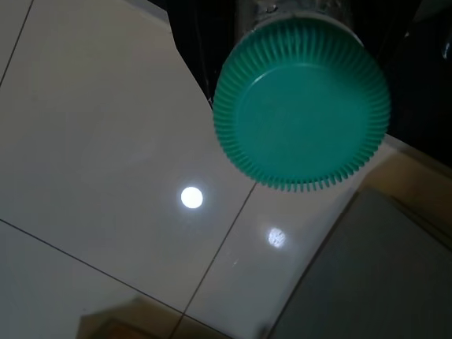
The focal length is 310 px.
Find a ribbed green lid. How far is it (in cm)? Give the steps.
Position in the image: (301, 102)
Opposite edges: (234, 163), (363, 48)
Apparent size = √((363 - 234)² + (163 - 48)²) = 173 px
Real size ≈ 3.6 cm
Depth = focal length × real size / apparent size = 310 × 3.6 / 173 = 6.5 cm
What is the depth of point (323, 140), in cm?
6.6
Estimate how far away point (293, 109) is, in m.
0.063
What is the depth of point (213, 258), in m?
0.657
